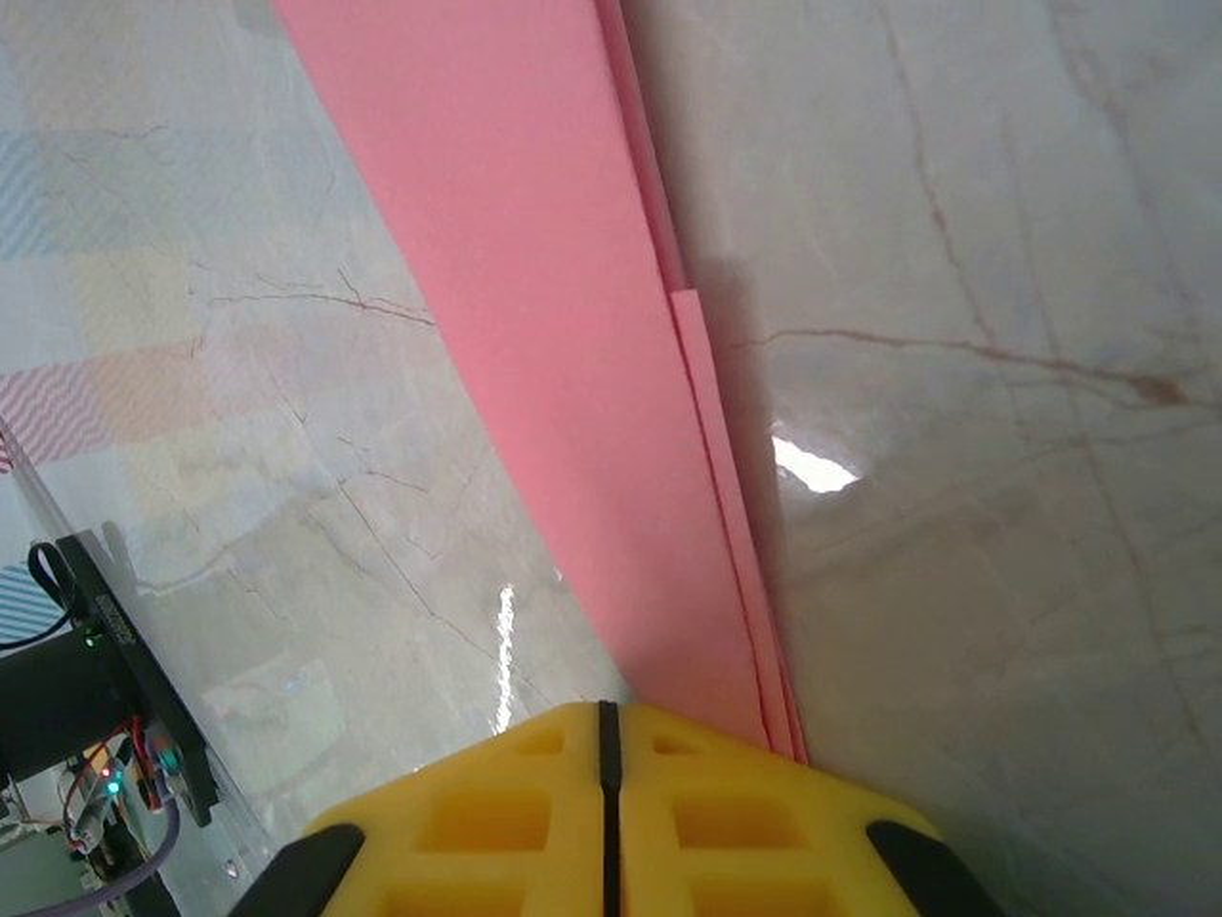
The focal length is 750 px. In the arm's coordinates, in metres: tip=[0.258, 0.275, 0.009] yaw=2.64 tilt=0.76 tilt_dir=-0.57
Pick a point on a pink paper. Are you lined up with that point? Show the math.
Pink paper: at (489, 119)
Going straight down, the gripper lands at: (630, 731)
Gap right in the picture: about -0.016 m
Gap up in the picture: about 0.071 m
Picture right, in the arm's axes = (cos(yaw), sin(yaw)) = (cos(2.64), sin(2.64)) = (-0.877, 0.481)
Picture up, in the arm's axes = (-sin(yaw), cos(yaw)) = (-0.481, -0.877)
Move = gap right * picture right + gap up * picture up = -0.016 * (-0.877, 0.481) + 0.071 * (-0.481, -0.877) = (-0.020, -0.070) m
Goal = tip + move = (0.258, 0.275) + (-0.020, -0.070) = (0.238, 0.205) m
Distance to move = sqrt((-0.020)^2 + (-0.070)^2) = 0.073 m
Lined up (within 0.02 m)? 0.073 >= 0.02, so no
